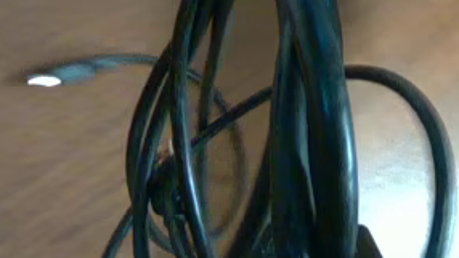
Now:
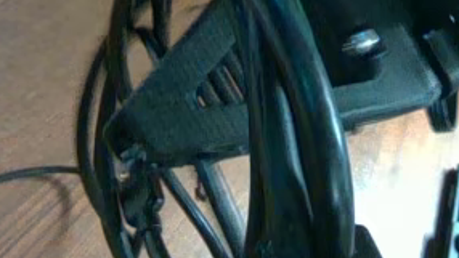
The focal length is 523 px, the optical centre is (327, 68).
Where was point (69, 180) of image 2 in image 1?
hidden
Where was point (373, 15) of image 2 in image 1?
moved
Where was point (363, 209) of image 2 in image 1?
out of view
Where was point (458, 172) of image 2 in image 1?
out of view
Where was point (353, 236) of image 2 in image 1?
on the gripper
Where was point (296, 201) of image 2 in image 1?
on the gripper
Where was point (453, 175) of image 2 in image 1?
out of view
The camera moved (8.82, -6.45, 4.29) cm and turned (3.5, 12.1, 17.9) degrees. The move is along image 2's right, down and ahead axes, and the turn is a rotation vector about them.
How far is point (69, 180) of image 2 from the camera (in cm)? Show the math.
In image 1: hidden, so can't triangulate
Depth ≈ 40.9 cm
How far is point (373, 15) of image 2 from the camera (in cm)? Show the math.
In image 1: it moved, so can't triangulate
Depth ≈ 13.0 cm
